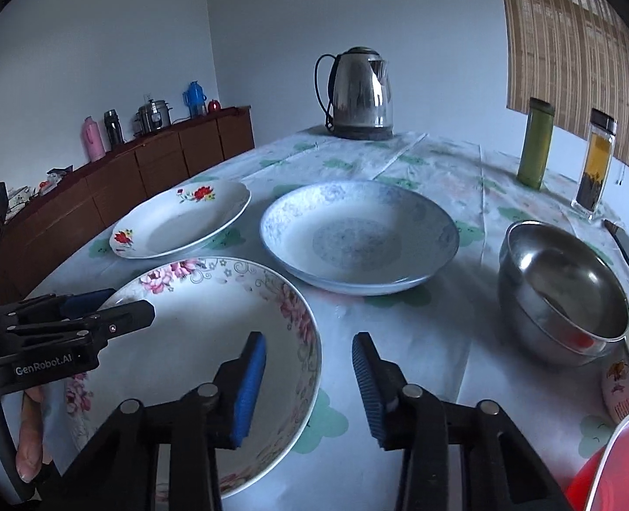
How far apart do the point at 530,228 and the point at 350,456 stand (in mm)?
215

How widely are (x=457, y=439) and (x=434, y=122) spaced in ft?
6.335

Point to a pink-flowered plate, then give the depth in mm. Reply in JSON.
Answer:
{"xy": [200, 332], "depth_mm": 173}

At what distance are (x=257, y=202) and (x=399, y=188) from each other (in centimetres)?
17.6

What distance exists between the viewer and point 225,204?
0.321 meters

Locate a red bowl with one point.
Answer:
(610,471)

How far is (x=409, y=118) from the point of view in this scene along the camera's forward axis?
1618 millimetres

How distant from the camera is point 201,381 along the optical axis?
142 millimetres

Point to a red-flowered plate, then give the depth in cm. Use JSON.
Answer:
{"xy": [182, 223], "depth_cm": 30.6}

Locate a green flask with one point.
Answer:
(536, 144)

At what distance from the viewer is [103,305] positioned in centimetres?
15.6

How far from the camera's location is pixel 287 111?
2.090m

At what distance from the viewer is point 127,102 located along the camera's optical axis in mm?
1544

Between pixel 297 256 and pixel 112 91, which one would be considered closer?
pixel 297 256

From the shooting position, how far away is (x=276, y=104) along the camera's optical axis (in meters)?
2.098

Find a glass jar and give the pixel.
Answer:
(595, 166)

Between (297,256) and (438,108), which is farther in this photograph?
(438,108)

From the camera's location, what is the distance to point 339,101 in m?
0.607

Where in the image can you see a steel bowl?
(562, 293)

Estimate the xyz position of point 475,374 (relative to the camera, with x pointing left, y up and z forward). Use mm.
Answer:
(-104, -74, 137)

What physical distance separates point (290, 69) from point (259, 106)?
1.656 feet

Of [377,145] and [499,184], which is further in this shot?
[377,145]

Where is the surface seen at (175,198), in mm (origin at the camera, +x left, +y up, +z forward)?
(194, 83, 336)
